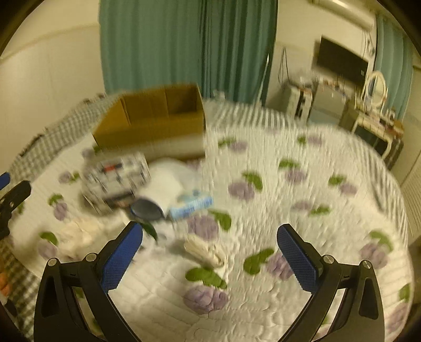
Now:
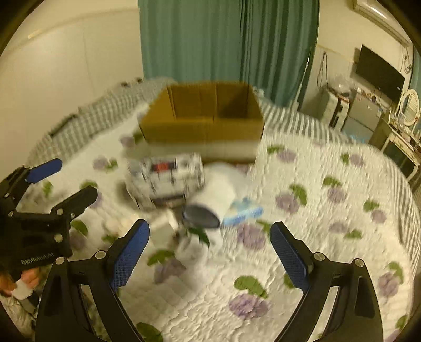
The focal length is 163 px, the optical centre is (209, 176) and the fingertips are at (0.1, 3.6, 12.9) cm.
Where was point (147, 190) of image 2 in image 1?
[98, 191]
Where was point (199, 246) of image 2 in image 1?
[147, 240]
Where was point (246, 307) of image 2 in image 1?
[203, 300]
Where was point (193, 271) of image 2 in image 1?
[142, 265]
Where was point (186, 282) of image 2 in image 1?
[136, 277]
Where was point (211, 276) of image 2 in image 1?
[161, 270]
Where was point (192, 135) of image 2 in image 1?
[140, 137]
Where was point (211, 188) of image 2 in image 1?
[155, 183]
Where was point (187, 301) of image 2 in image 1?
[139, 296]
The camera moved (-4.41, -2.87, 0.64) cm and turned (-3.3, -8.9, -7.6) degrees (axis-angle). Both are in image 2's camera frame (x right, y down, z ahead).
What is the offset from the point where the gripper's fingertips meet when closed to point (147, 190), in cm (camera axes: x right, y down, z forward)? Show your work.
Same point in image 1: (98, 191)
Lens distortion: large, but it has little effect on this depth
Corrected for the turn = (98, 191) rotated by (3.3, 8.9, 7.6) degrees = (132, 169)
Shift in y = 169 - 190 = -21 px
Pixels from centre = 169 - 176 = -7 px
Depth = (focal length * move down - pixels from centre * move ahead) / shift = (163 * (-2.87) - (-7) * 0.64) / (-21) = (-467.81 - (-4.48)) / (-21) = -463.33 / (-21) = 22.1 cm
Right of the camera ~ -9.0 cm
Down from the camera ~ 2.0 cm
Offset = (right, down, depth) - fingertips = (-9.0, 2.0, 22.1) - (0.1, 3.6, 12.9) = (-9.1, -1.6, 9.2) cm
If I closed now, would that point be between the fingertips? no
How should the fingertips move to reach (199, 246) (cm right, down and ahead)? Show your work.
Same point in image 1: (147, 240)
Lens distortion: too large to triangulate
Depth ~ 18.4 cm
Right of the camera ~ -1.2 cm
Down from the camera ~ 8.5 cm
Offset = (right, down, depth) - fingertips = (-1.2, 8.5, 18.4) - (0.1, 3.6, 12.9) = (-1.3, 4.9, 5.5) cm
If I closed now, would that point be between the fingertips? no
